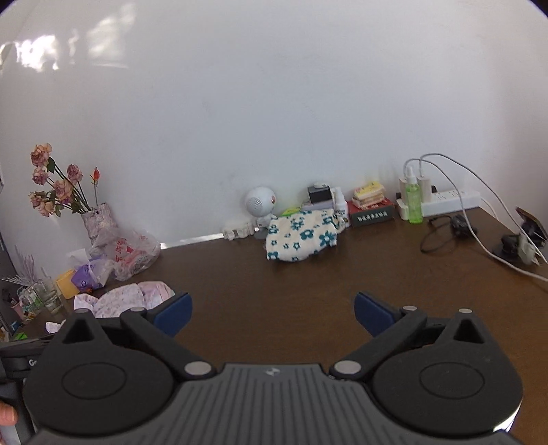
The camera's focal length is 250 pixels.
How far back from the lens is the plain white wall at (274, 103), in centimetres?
About 60.7 cm
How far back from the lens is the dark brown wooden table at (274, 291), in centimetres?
About 43.5 cm
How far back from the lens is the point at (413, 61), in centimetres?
About 46.8 cm
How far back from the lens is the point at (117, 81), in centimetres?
About 66.2 cm
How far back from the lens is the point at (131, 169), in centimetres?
About 78.5 cm
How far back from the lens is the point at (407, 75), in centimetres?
About 49.1 cm
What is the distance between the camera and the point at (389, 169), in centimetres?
About 60.5 cm
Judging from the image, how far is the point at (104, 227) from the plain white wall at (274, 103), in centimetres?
About 71.2 cm
